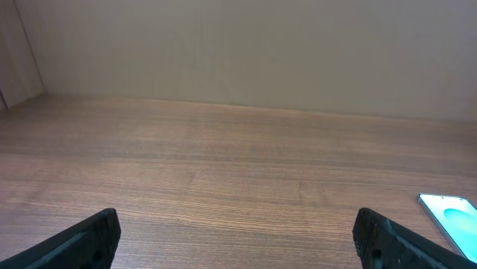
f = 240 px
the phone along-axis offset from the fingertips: 184 mm.
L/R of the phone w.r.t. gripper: Right.
